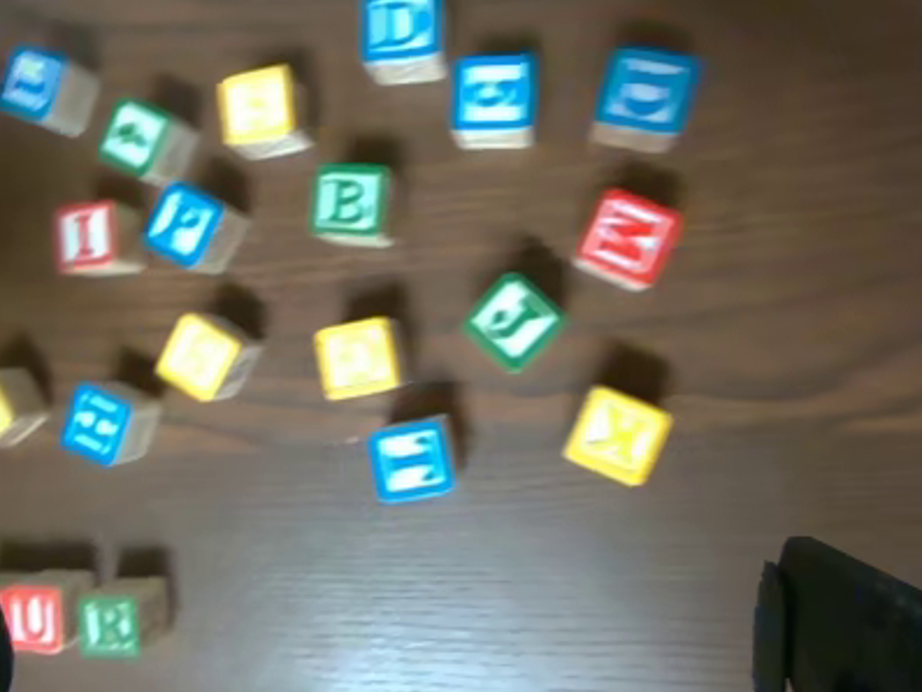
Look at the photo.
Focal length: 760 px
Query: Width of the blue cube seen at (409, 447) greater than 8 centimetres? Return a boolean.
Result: false
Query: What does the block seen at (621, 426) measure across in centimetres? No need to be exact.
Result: roughly 3 centimetres
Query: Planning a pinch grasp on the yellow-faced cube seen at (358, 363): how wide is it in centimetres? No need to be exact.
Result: roughly 3 centimetres
